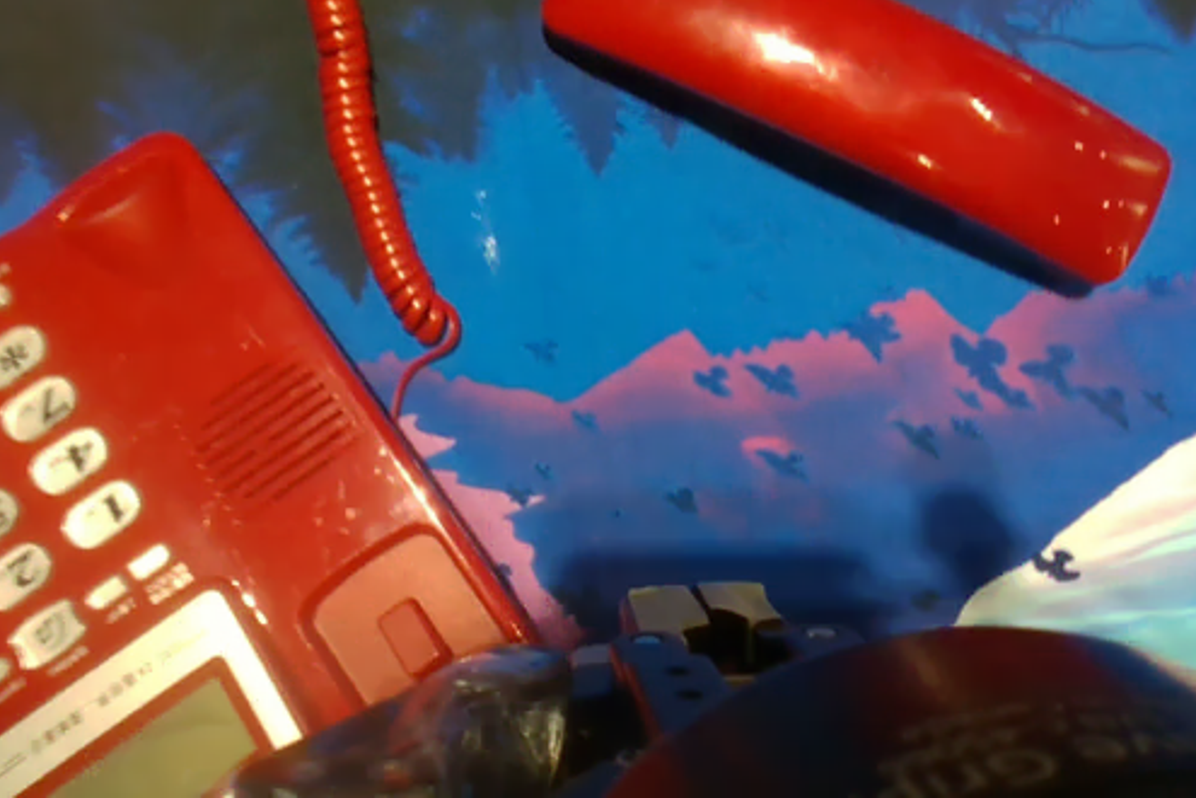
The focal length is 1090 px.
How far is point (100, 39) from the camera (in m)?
0.345
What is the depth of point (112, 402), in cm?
30.4
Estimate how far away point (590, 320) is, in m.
0.348
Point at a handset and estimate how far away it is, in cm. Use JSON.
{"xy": [680, 1], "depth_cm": 31.0}
